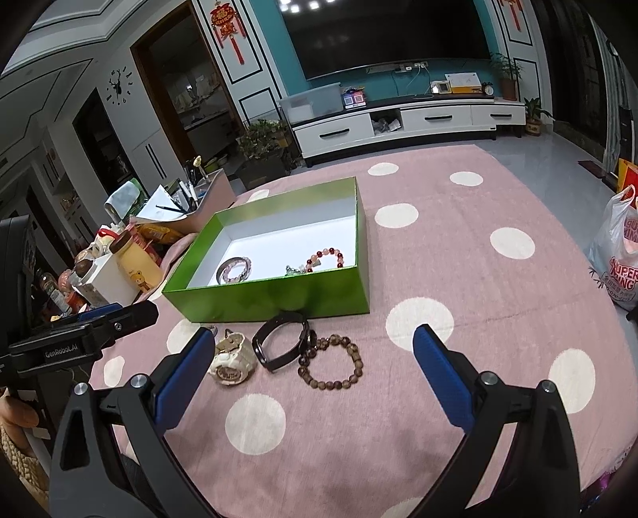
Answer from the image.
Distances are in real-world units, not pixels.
Measure the spot at pixel [378, 396] to the spot at pixel [495, 358], straight line.
11.9 centimetres
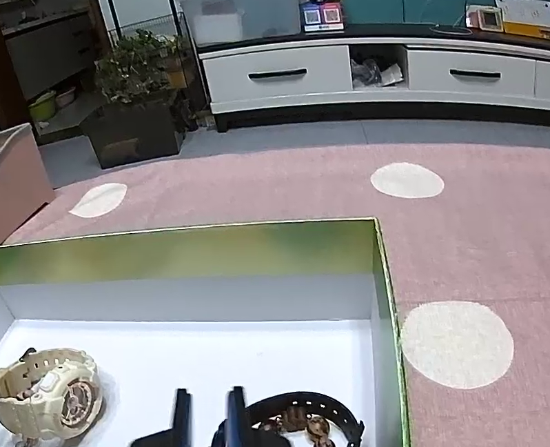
Measure the spot at pixel [374, 205] to the spot at pixel [464, 445], straight line.
22.8 centimetres
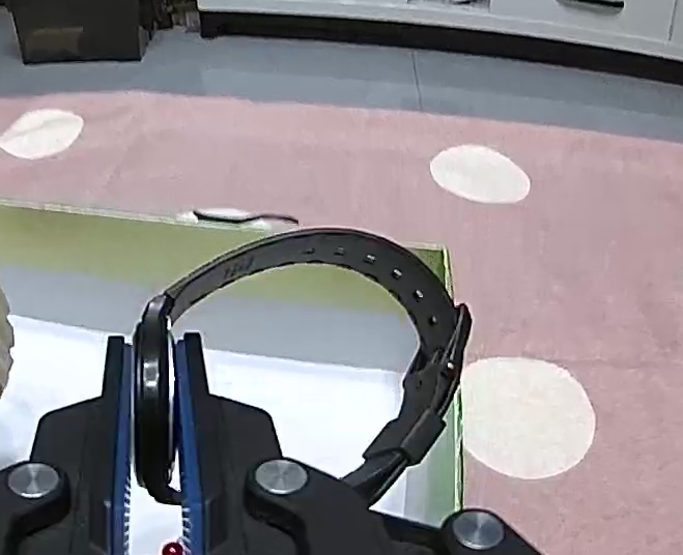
Measure the spot at pixel [353, 184] to the spot at pixel [324, 253], straight line.
27.1 centimetres
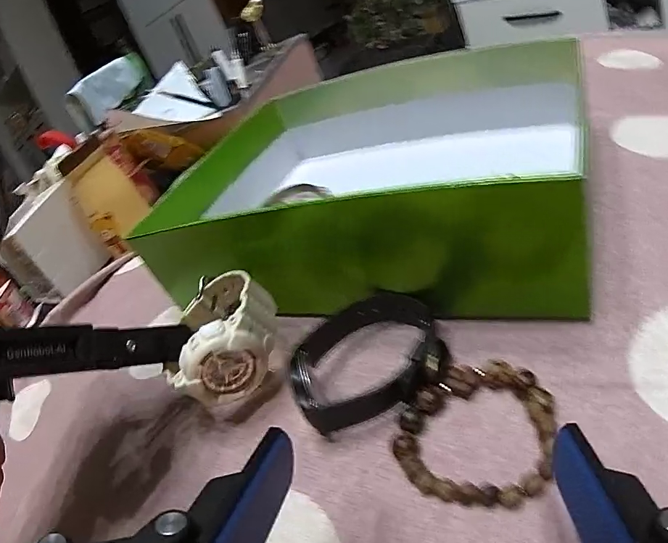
Measure the spot at pixel [439, 172] to the spot at pixel [357, 249], straight line.
14.7 centimetres
